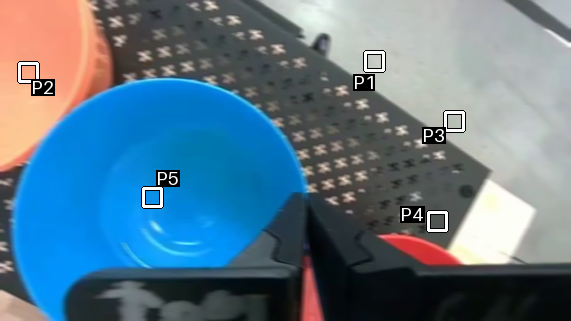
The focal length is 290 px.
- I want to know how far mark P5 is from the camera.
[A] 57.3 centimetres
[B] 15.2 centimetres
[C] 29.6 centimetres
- B
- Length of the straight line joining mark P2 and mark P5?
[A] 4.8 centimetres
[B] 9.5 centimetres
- B
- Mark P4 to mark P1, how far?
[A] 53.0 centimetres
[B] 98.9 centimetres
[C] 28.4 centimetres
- B
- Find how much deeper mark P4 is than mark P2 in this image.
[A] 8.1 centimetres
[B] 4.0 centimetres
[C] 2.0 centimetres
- B
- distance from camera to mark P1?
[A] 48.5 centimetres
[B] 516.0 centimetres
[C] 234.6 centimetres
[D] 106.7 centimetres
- D
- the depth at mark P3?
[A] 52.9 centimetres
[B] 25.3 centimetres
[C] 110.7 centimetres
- C
